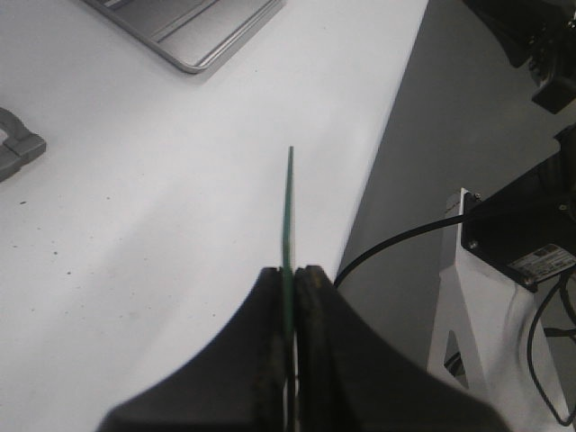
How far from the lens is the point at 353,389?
0.060 metres

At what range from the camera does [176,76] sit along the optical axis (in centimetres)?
37.8

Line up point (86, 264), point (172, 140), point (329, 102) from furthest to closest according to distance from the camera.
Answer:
1. point (329, 102)
2. point (172, 140)
3. point (86, 264)

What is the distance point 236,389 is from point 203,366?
0.034 ft

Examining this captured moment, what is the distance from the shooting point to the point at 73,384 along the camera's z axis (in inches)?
8.71

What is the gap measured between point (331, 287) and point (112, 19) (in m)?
0.354

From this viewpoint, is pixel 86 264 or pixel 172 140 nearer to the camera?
pixel 86 264

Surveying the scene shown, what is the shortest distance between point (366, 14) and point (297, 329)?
61.9 centimetres

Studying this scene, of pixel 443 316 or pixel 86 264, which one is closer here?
pixel 86 264

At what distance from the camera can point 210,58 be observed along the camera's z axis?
40.8cm

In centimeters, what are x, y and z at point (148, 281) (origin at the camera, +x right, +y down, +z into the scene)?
(-8.5, 5.2, 26.8)

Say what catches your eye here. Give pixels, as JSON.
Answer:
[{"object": "board", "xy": [288, 217]}]

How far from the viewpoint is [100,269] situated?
258 millimetres

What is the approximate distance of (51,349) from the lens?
22.5 centimetres

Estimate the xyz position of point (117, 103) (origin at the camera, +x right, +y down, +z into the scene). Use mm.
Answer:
(-128, -69, 332)

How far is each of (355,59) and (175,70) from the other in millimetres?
252

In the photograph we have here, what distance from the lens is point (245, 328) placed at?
8.4 centimetres

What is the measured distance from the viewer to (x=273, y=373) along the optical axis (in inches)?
2.74
